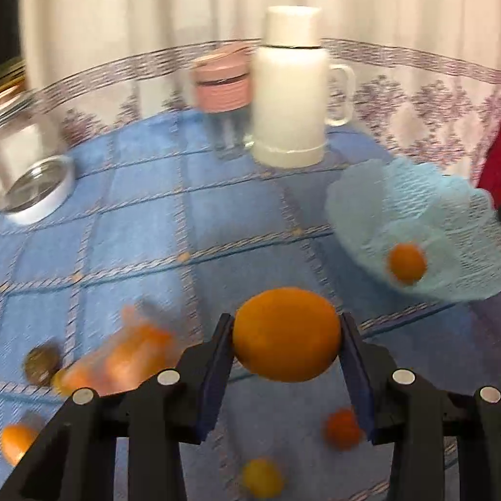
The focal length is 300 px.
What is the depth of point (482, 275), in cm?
25.6
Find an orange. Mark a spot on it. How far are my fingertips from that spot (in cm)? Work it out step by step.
Where the fingertips would meet: pixel (285, 321), depth: about 13.1 cm
Orange: pixel (284, 330), depth: about 9.8 cm
Forward = object depth - fingertip depth = 9.8 - 13.1 = -3.3 cm
Right of the fingertips: about 0.0 cm
Down from the fingertips: about -0.5 cm
Total distance = sqrt(forward^2 + right^2 + down^2) = sqrt((-3.3)^2 + 0.0^2 + (-0.5)^2) = 3.3 cm
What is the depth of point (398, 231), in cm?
33.0
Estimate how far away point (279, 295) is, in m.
0.110
